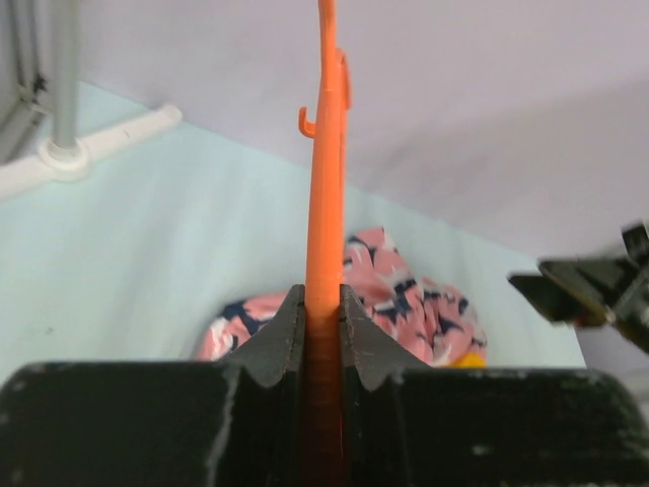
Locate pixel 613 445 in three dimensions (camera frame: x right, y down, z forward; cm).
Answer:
(2.2, 1.5, 3.0)

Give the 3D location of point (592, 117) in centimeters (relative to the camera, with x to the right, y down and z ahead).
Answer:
(42.3, -20.7, 62.6)

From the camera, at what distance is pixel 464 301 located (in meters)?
0.682

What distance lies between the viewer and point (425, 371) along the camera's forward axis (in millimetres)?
34

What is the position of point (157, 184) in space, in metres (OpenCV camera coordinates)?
(-0.247, -0.091, 0.572)

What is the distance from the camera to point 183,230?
0.557 m

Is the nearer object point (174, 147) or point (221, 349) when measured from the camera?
point (221, 349)

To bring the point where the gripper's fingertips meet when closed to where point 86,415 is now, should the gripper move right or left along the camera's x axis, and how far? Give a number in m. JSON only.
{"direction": "left", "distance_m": 0.018}

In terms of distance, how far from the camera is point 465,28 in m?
0.515

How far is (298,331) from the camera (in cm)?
9.9

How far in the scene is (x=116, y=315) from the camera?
0.462 meters

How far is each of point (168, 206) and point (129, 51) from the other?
22.2cm

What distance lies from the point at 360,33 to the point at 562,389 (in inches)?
22.51

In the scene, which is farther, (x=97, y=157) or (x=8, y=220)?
(x=97, y=157)

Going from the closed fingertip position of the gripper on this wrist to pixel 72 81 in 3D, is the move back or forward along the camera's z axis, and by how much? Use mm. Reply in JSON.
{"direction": "forward", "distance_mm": 257}

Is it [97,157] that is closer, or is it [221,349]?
[221,349]

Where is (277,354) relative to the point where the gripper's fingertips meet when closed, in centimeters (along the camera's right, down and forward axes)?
(-0.9, 0.5, -6.7)

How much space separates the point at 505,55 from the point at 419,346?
0.420 m

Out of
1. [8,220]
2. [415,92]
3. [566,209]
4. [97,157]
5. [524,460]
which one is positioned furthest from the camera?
[566,209]

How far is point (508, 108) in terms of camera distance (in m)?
0.614

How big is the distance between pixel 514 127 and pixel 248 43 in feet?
1.431

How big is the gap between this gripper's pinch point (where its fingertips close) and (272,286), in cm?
44.3

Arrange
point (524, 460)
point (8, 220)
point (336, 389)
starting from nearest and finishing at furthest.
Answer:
point (524, 460)
point (336, 389)
point (8, 220)

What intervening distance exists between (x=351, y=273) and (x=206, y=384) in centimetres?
60.4

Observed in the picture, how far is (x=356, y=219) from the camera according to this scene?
0.734m

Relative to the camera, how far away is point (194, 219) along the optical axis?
573 millimetres

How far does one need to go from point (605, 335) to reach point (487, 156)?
550 mm
